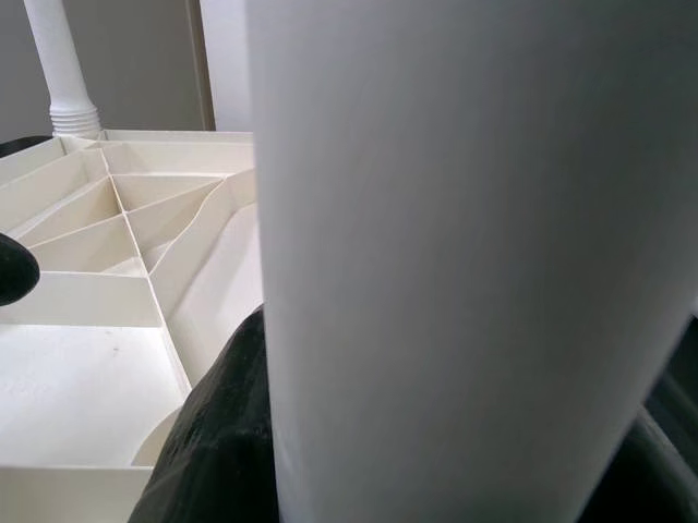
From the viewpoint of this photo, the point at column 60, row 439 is 172 mm away.
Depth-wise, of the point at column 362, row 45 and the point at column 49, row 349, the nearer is the point at column 362, row 45.
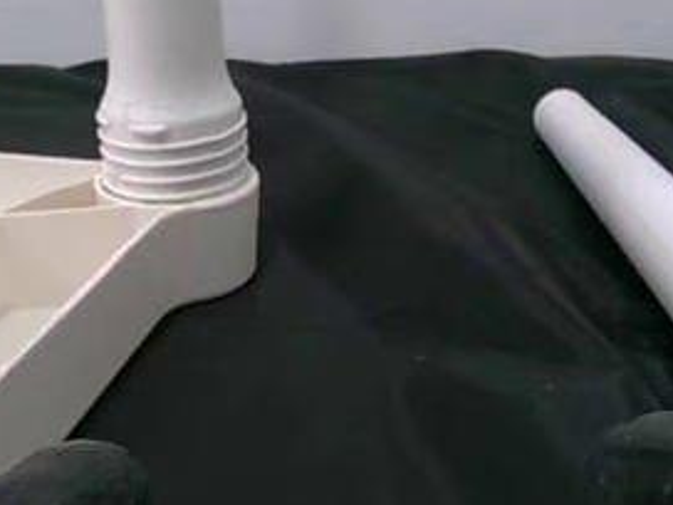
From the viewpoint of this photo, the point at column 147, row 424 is 259 mm away.
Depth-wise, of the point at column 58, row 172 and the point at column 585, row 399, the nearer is the point at column 585, row 399.
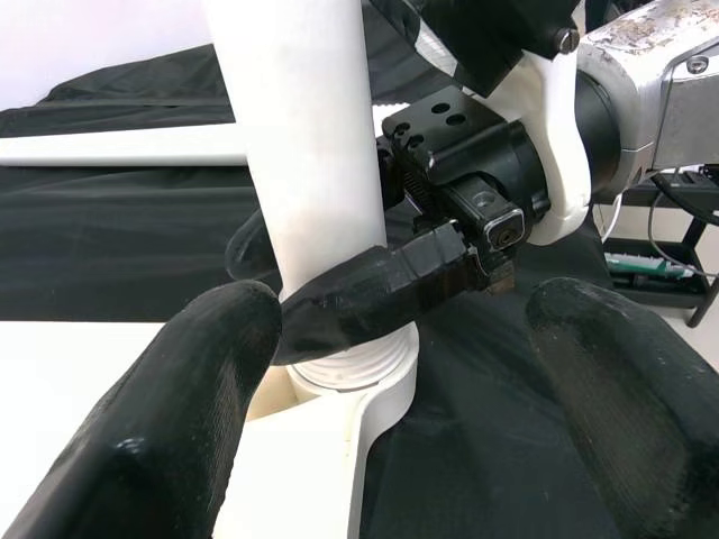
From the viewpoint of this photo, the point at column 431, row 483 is 187 mm away.
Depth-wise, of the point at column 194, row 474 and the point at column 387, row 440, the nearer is the point at column 194, row 474.
